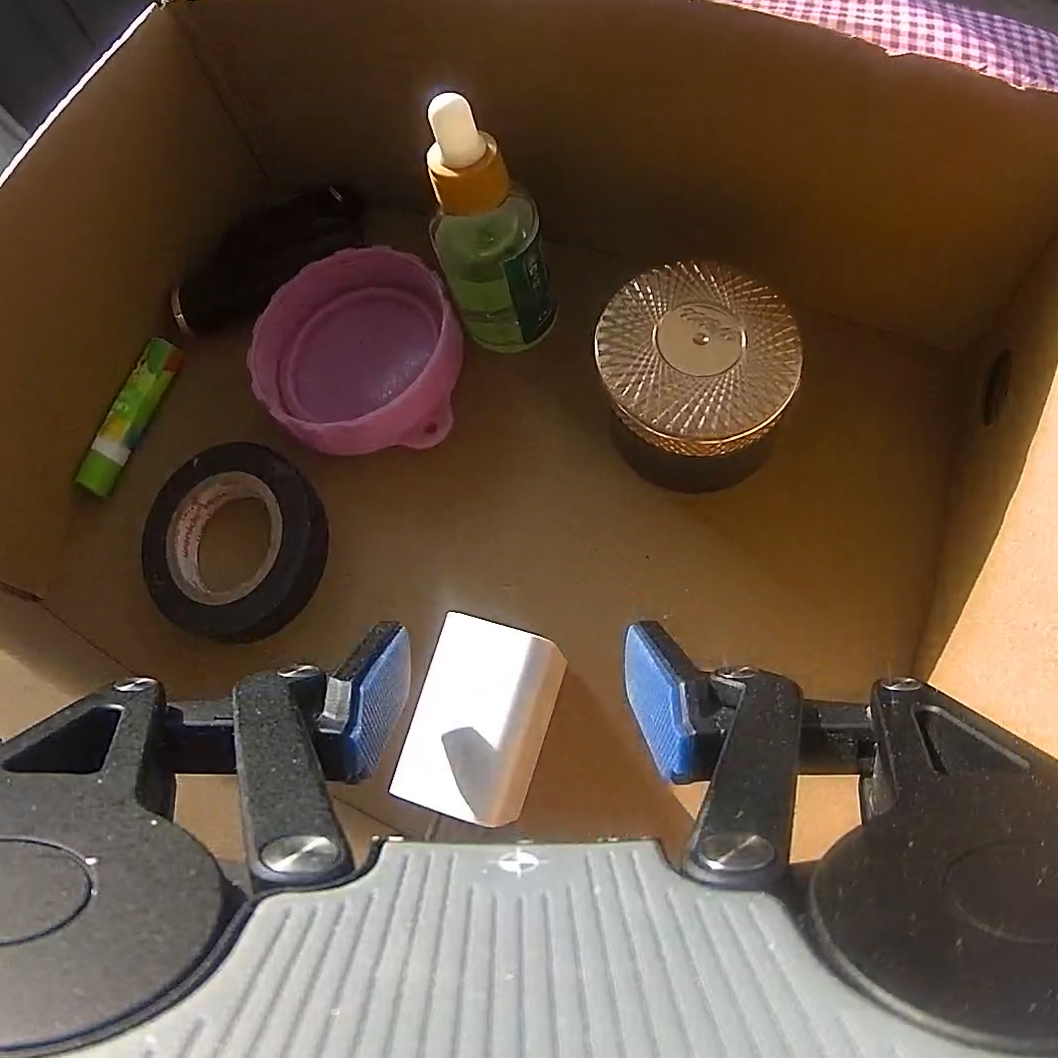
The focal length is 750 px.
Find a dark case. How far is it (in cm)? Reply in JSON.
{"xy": [265, 248], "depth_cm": 26.2}
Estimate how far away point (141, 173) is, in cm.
22.7
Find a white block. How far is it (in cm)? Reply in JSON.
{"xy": [481, 719], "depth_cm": 12.9}
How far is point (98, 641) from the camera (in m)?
0.224
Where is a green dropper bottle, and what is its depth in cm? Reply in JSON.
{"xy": [489, 248], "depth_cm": 19.7}
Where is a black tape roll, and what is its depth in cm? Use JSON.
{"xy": [236, 543], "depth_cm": 22.7}
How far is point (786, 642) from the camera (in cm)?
19.3
